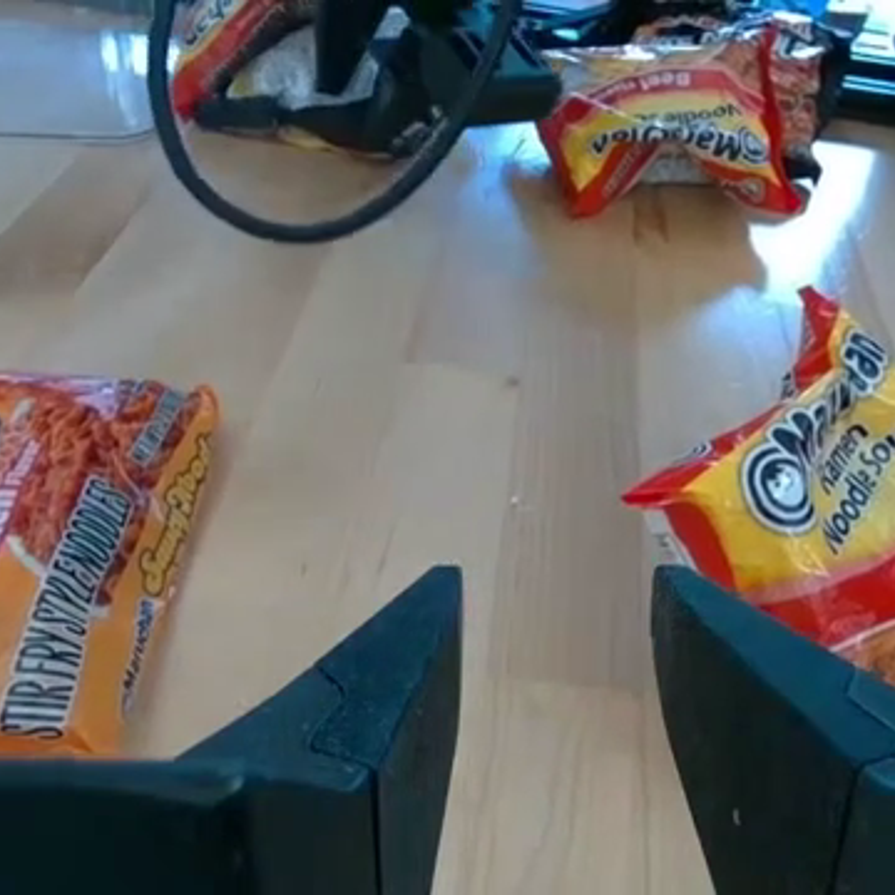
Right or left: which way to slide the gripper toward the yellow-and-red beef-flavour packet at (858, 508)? Right, no doubt.
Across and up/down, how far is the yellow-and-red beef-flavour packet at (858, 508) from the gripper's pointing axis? It's 9.2 cm to the right and 3.2 cm down.
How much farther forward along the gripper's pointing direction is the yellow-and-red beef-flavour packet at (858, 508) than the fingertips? Approximately 10.3 cm.
